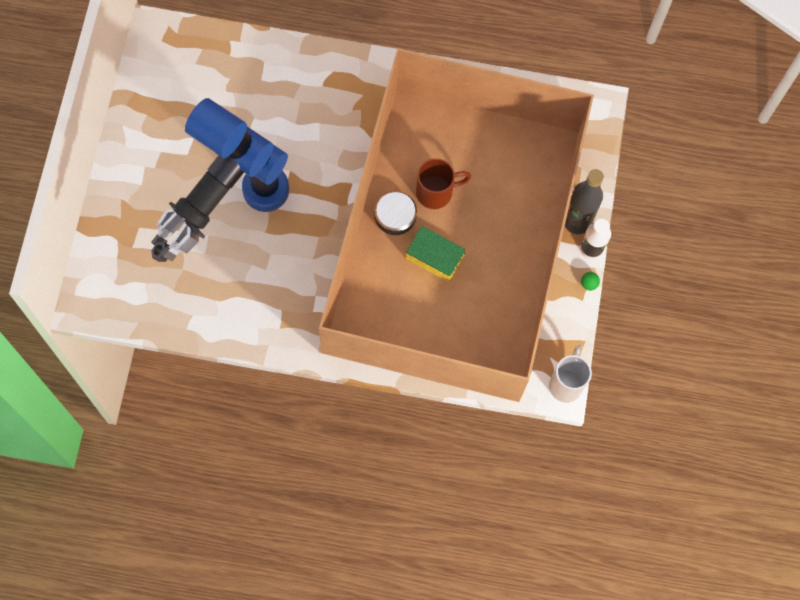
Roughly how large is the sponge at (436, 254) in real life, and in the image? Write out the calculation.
True size ~ 10.4 cm
Edges: (412, 241), (457, 265)
Size in pixels = sqrt((457 - 412)**2 + (265 - 241)**2) = 51 px
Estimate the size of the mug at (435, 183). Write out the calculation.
True size ~ 9.4 cm
Edges: (419, 201), (451, 166)
Size in pixels = sqrt((451 - 419)**2 + (201 - 166)**2) = 47 px
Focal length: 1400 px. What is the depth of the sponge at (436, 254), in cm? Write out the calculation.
Depth = focal length * true size / size in pixels = 1400 * 10.4 / 51 = 285.5 cm
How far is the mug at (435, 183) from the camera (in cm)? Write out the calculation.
Depth = focal length * true size / size in pixels = 1400 * 9.4 / 47 = 280.0 cm
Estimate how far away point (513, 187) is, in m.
2.870
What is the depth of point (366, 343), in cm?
260.7
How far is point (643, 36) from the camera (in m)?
3.893
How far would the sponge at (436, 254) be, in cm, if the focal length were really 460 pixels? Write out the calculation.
Depth = focal length * true size / size in pixels = 460 * 10.4 / 51 = 93.8 cm
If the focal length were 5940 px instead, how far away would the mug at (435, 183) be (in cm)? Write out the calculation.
Depth = focal length * true size / size in pixels = 5940 * 9.4 / 47 = 1188.0 cm
